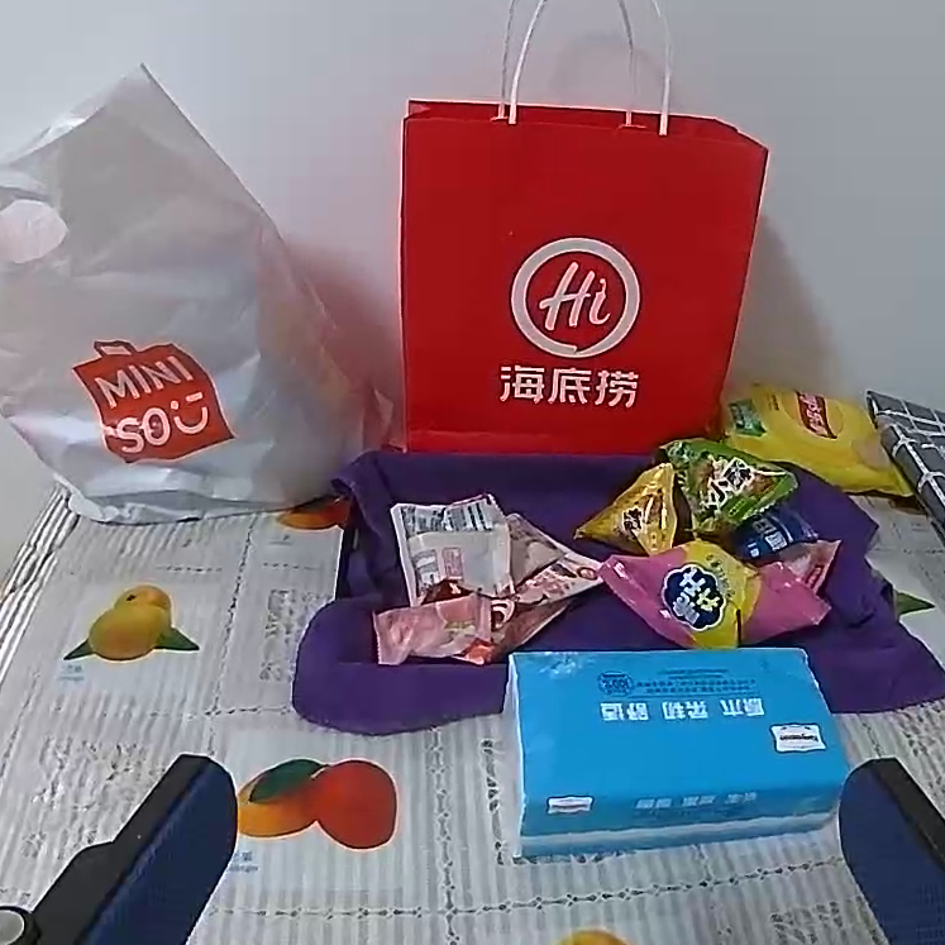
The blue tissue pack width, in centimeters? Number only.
9.3
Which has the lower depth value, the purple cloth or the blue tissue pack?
blue tissue pack
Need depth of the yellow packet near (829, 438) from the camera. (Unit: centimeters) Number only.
61.9
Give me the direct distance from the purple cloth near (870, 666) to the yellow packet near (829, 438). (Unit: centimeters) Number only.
26.1
